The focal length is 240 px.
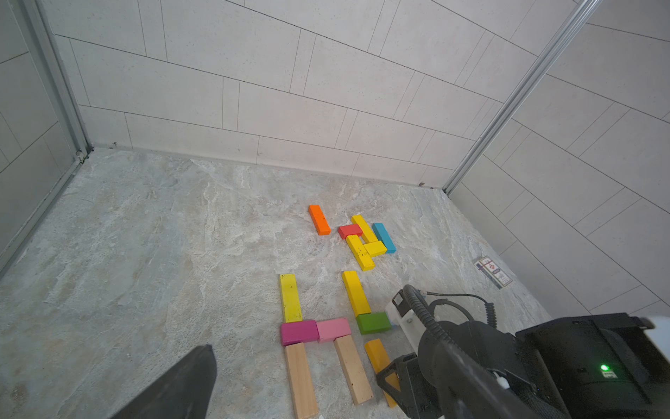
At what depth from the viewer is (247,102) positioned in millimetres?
579

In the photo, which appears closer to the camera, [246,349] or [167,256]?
[246,349]

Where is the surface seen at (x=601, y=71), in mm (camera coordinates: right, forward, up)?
(675, 642, 327)

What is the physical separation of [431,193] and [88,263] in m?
0.946

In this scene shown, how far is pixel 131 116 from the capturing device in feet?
1.717

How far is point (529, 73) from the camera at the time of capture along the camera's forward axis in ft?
2.513

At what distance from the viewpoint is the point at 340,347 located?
37.5 cm

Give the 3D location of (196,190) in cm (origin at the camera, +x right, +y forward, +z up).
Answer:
(-30.9, 51.6, 3.8)

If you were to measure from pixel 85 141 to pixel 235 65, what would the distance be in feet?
1.227

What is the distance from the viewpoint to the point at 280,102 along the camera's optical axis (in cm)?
60.2

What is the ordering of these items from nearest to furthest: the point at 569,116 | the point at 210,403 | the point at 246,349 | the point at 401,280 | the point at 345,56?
the point at 210,403, the point at 246,349, the point at 401,280, the point at 345,56, the point at 569,116

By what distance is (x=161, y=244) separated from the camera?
0.399 m

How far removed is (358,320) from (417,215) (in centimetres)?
44.1

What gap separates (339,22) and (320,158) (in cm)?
31.8

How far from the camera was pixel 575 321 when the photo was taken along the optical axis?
0.702 ft

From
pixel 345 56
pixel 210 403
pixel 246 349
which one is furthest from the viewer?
pixel 345 56

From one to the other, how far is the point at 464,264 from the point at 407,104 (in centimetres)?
45.7

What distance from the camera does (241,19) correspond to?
483mm

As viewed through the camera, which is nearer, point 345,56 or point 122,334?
point 122,334

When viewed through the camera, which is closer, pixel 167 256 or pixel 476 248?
pixel 167 256

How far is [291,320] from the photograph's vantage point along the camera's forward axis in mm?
376

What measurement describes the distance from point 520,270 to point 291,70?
0.866 meters

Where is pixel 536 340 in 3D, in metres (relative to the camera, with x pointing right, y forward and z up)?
(0.191, 0.227, -0.117)
